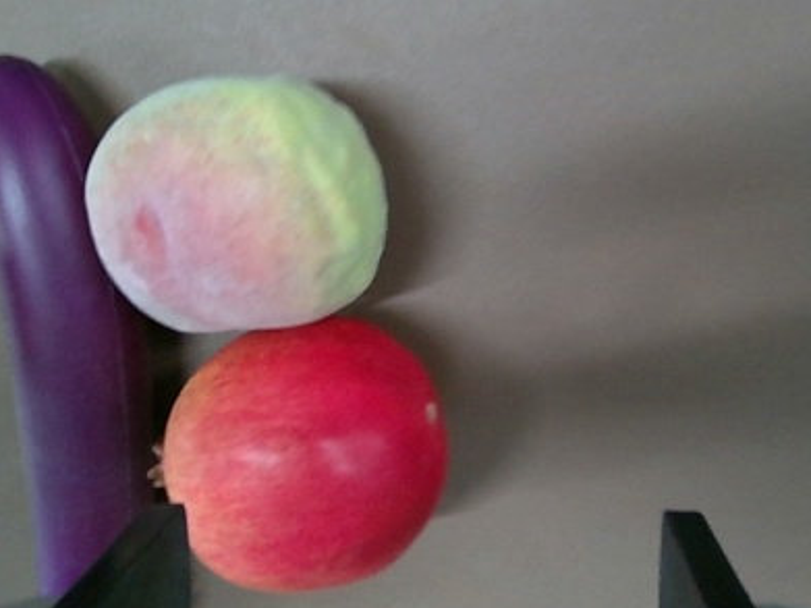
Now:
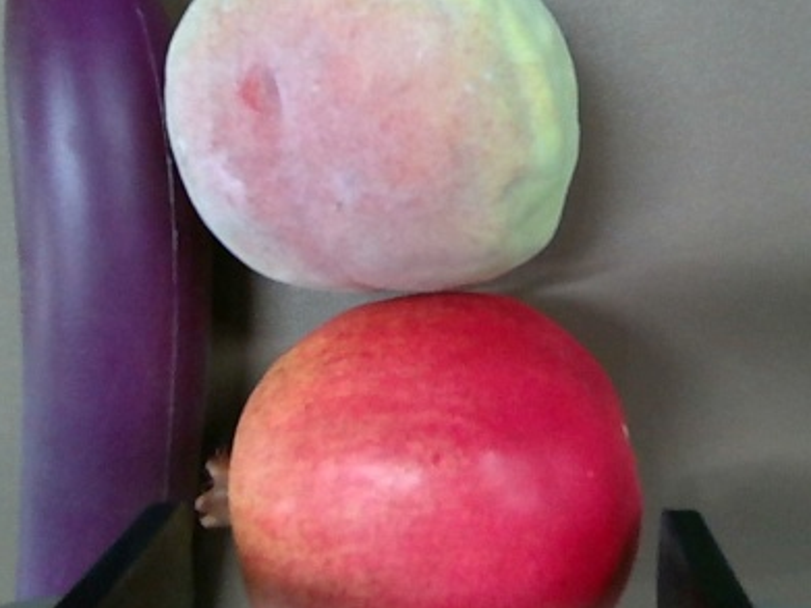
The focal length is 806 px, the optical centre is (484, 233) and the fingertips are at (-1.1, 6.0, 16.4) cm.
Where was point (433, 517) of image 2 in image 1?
[286, 484]
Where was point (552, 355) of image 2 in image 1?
[369, 368]
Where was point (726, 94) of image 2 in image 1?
[505, 158]
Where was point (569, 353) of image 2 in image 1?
[385, 362]
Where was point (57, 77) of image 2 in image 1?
[9, 189]
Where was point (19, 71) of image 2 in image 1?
out of view
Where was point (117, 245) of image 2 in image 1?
[69, 304]
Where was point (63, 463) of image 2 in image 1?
[52, 452]
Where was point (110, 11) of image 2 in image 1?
[42, 131]
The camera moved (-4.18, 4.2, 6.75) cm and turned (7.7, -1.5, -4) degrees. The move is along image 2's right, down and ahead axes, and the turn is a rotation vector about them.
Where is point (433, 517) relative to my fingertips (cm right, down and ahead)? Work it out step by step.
Match in image 1: (286, 484)
Lens distortion: small
Without the rotation = (286, 484) rotated by (-7.7, 1.5, 4) degrees = (277, 592)
Parallax in x = 277 - 433 = -156 px
Pixels from centre = 277 - 484 = -207 px
Depth = (focal length * move right - pixels from centre * move ahead) / parallax = (806 * (-4.18) - (-207) * 6.75) / (-156) = (-3369.08 - (-1397.25)) / (-156) = -1971.83 / (-156) = 12.6 cm
Right of the camera = (x - centre x) * depth / focal length = (433 - 484) * 12.6 / 806 = -0.8 cm
Down from the camera = (y - centre y) * depth / focal length = (517 - 233) * 12.6 / 806 = 4.4 cm
From the fingertips = (right, down, depth) - fingertips = (-0.8, 4.4, 12.6) - (-1.1, 6.0, 16.4) = (0.3, -1.6, -3.8) cm
If I closed now, would that point be between the fingertips? no
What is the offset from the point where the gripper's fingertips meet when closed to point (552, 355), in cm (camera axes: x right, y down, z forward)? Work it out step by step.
Match in image 1: (369, 368)
Lens distortion: small
Without the rotation = (369, 368) rotated by (-7.7, 1.5, 4) degrees = (374, 474)
Parallax in x = 374 - 552 = -178 px
Pixels from centre = 374 - 484 = -110 px
Depth = (focal length * move right - pixels from centre * move ahead) / parallax = (806 * (-4.18) - (-110) * 6.75) / (-178) = (-3369.08 - (-742.5)) / (-178) = -2626.58 / (-178) = 14.8 cm
Right of the camera = (x - centre x) * depth / focal length = (552 - 484) * 14.8 / 806 = 1.2 cm
Down from the camera = (y - centre y) * depth / focal length = (355 - 233) * 14.8 / 806 = 2.2 cm
From the fingertips = (right, down, depth) - fingertips = (1.2, 2.2, 14.8) - (-1.1, 6.0, 16.4) = (2.3, -3.8, -1.6) cm
If I closed now, would that point be between the fingertips? no
